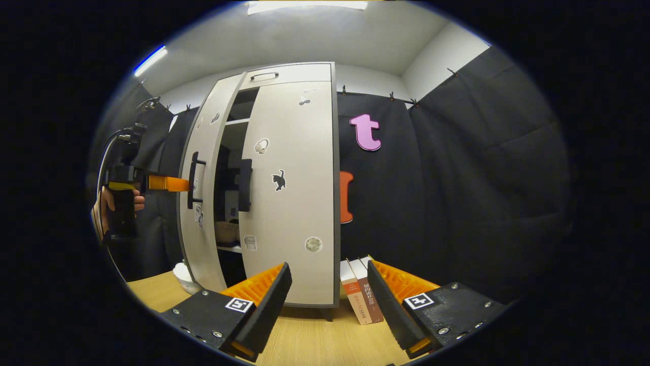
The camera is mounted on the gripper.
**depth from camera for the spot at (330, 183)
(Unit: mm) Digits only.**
401

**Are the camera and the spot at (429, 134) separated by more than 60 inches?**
No

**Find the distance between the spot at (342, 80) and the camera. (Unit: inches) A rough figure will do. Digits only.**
54

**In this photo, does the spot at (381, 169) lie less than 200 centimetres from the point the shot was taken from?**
Yes

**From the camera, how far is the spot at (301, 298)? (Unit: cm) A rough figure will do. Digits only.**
36

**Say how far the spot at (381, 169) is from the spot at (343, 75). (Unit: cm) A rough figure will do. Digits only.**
138

